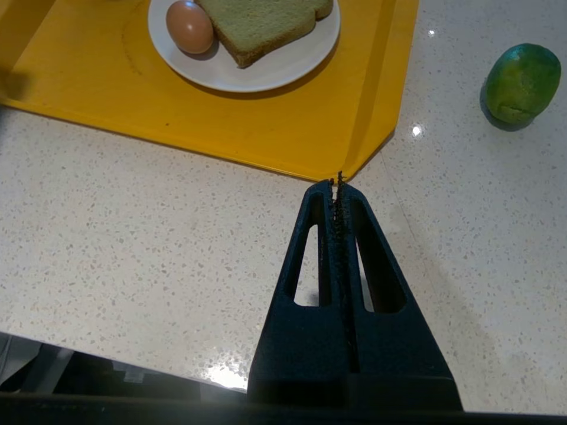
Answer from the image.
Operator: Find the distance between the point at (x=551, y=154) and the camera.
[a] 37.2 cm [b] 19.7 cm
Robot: a
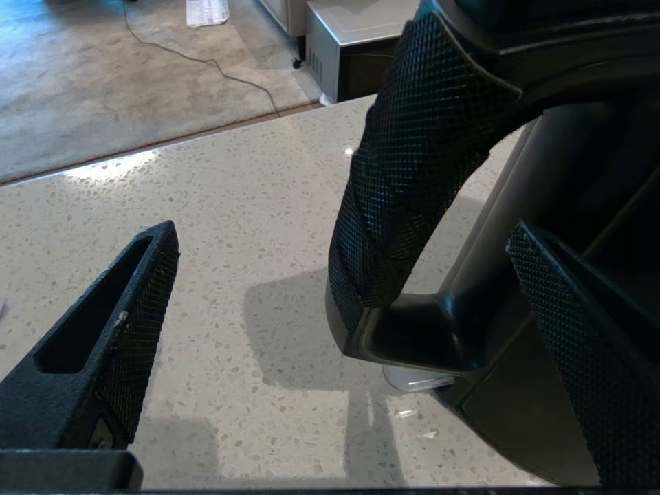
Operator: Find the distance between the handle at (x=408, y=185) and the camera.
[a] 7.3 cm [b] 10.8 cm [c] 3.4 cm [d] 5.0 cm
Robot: b
